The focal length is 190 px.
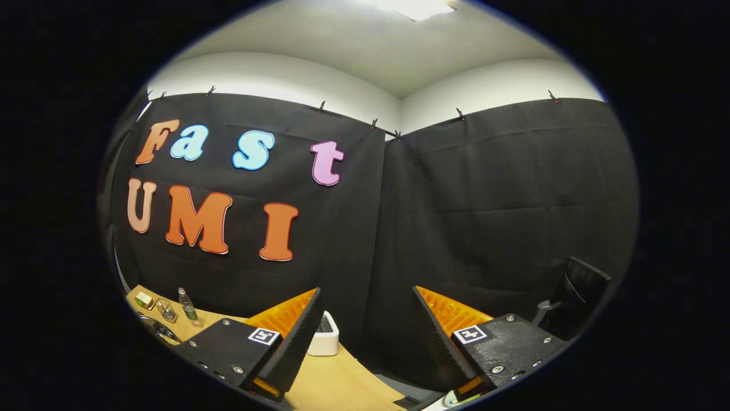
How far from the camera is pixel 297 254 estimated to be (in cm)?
77.5

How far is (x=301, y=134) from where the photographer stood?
2.709ft

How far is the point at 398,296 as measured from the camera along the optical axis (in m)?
0.858

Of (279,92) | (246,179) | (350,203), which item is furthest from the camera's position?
(279,92)

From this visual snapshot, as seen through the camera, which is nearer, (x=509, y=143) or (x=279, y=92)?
(x=509, y=143)

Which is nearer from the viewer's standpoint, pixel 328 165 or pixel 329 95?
pixel 328 165

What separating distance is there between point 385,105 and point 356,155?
5.688ft

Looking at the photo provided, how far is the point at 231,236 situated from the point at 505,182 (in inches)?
45.02

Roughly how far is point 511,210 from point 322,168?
87.1cm

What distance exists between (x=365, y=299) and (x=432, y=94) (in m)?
2.386

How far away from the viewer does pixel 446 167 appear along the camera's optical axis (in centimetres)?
77.0

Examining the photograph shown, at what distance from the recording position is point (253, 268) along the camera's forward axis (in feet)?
2.168

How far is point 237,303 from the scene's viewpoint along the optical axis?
1.902ft

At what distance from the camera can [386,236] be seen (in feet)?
3.321

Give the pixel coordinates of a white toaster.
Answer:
(325, 339)

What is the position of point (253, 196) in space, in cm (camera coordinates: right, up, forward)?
(-50.1, 7.2, 69.7)

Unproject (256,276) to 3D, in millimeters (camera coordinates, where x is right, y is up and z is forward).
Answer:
(-494, -340, 659)

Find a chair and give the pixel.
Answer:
(576,291)

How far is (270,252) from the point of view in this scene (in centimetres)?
71.0
